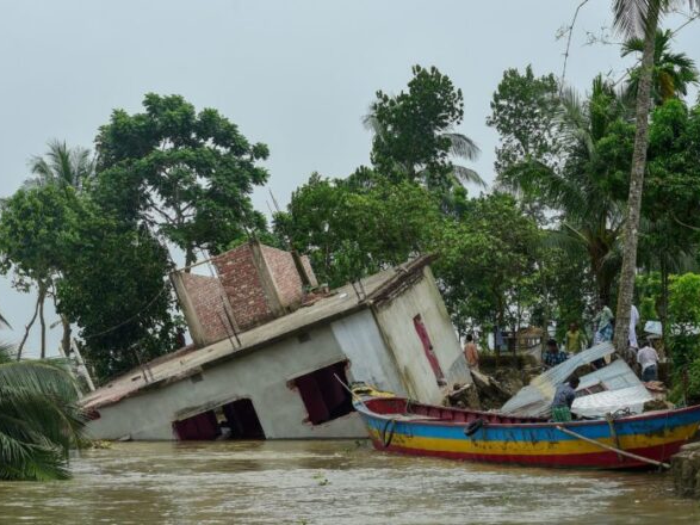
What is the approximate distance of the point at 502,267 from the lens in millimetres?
43150

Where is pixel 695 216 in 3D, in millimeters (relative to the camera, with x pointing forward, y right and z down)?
(28837, 7614, -1012)

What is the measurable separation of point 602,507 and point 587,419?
414 centimetres

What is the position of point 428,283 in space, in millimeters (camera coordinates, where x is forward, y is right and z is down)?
(37657, 2281, 606)

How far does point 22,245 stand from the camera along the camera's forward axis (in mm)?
44910

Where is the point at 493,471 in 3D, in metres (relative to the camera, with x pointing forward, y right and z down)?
(20.26, 2.23, 3.26)

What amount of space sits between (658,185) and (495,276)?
51.8 ft

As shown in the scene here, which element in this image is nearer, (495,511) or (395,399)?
(495,511)

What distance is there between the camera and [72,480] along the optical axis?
20.3 metres

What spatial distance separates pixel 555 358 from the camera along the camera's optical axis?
31.7 m

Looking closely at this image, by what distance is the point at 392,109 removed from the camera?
2201 inches

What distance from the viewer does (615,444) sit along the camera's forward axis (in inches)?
748

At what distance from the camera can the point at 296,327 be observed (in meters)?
27.2

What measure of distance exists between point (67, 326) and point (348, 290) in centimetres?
1434

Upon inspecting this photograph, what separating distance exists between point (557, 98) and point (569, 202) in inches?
190

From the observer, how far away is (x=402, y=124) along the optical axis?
55702mm

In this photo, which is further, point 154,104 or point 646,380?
point 154,104

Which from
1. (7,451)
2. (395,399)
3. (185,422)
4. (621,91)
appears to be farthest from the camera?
(621,91)

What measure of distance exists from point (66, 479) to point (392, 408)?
7.55 m

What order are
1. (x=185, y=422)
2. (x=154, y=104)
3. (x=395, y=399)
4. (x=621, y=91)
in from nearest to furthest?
(x=395, y=399), (x=185, y=422), (x=621, y=91), (x=154, y=104)

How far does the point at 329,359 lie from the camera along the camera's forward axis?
2738 centimetres

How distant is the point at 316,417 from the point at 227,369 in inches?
91.8

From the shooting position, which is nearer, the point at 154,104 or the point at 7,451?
the point at 7,451
